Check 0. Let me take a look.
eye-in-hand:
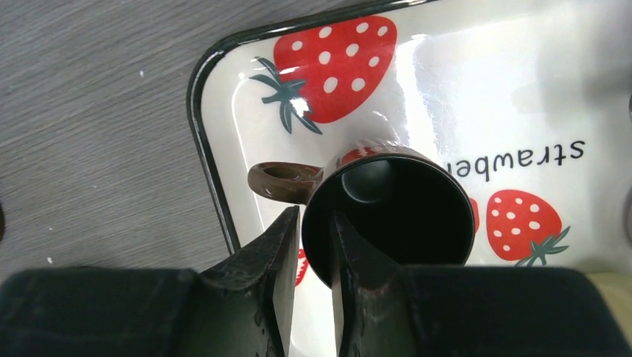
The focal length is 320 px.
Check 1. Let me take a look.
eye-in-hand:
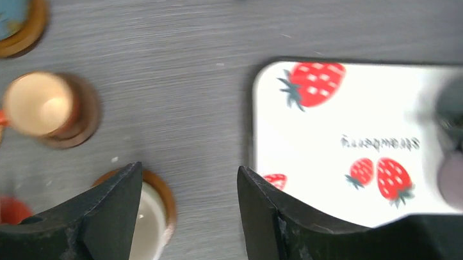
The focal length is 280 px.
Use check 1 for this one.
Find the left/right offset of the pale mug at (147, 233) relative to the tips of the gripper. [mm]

34 mm to the left

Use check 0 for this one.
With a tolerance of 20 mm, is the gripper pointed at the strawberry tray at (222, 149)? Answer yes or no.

No

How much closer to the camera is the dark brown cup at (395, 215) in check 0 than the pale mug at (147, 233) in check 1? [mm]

53 mm

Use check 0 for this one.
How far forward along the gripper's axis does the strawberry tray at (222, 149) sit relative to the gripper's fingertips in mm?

61 mm

